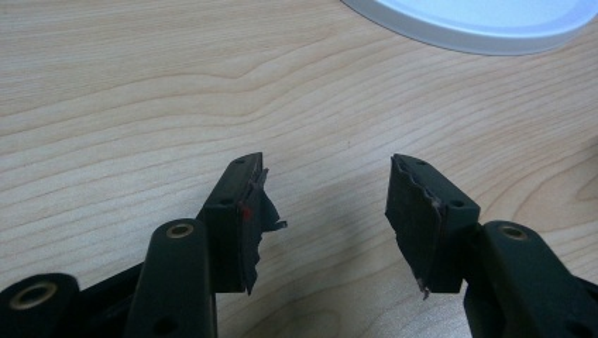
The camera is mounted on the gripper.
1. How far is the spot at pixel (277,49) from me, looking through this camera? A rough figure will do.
Close to 17 centimeters.
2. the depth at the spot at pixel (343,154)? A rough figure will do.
14 centimeters, roughly.
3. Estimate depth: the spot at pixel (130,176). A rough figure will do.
The spot at pixel (130,176) sits about 12 centimeters away.
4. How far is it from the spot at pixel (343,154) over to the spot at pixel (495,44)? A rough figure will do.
approx 12 centimeters
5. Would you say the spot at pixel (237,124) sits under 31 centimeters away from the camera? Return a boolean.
True
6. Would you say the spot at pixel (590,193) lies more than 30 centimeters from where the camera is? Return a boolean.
False
